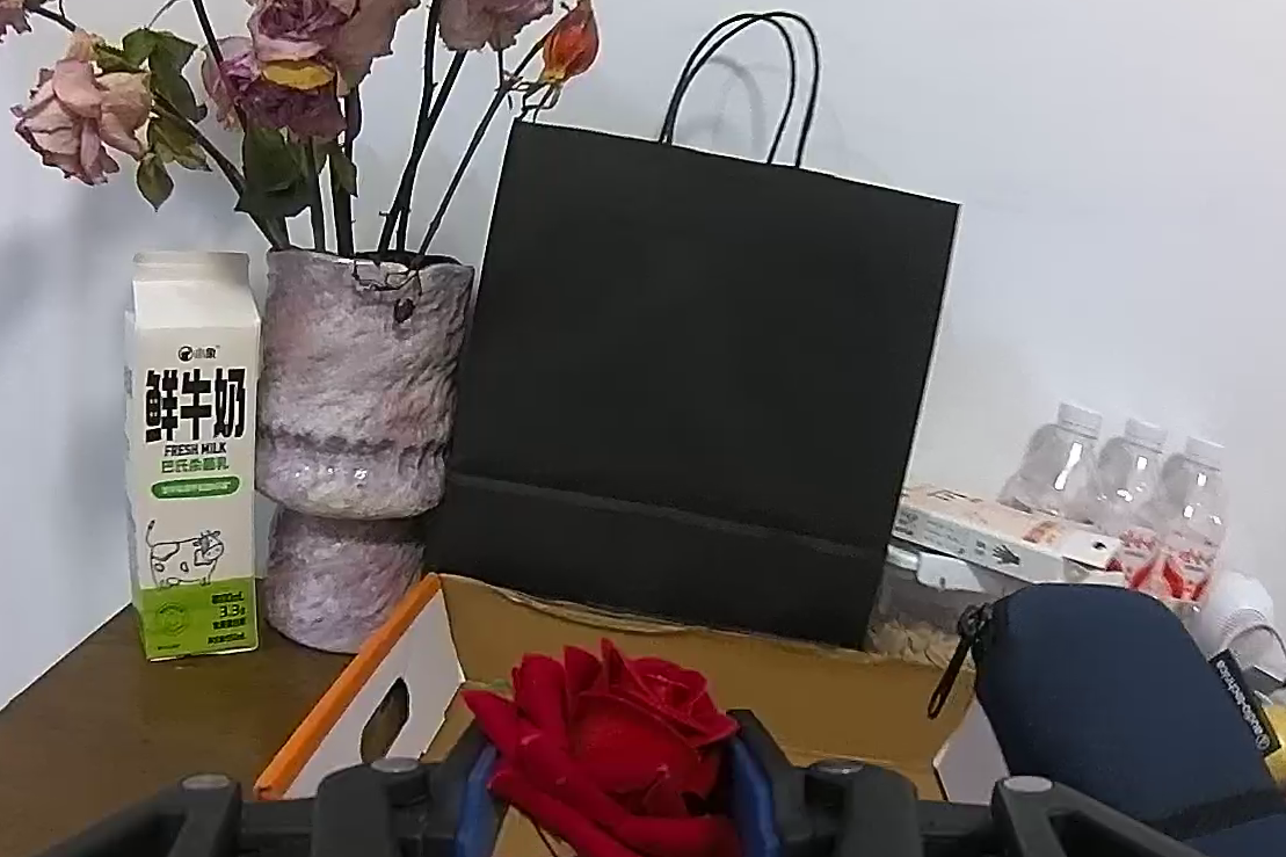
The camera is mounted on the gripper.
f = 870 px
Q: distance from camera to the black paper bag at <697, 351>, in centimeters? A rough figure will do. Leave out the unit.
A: 46
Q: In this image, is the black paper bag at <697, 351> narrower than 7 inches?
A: Nope.
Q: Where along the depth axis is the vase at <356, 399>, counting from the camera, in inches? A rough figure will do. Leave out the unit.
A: 18
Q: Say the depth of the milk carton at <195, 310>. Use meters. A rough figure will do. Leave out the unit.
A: 0.42
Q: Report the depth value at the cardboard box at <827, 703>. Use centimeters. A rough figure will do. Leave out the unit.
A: 48
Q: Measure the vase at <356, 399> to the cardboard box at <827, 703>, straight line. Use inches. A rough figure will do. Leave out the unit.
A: 12
